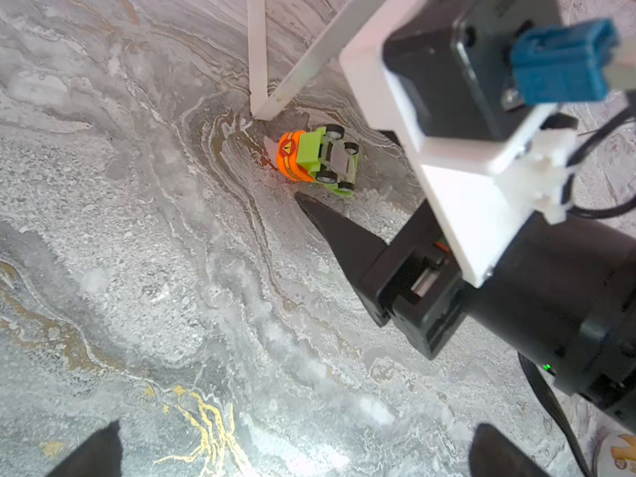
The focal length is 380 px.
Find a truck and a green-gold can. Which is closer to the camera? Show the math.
Truck: at (318, 162), depth ≈ 21.5 cm
Green-gold can: at (633, 475), depth ≈ 33.9 cm
Comparison: 21.5 < 33.9
Closer: truck
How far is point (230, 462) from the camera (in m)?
0.217
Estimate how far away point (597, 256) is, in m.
0.135
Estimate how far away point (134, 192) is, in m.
0.203
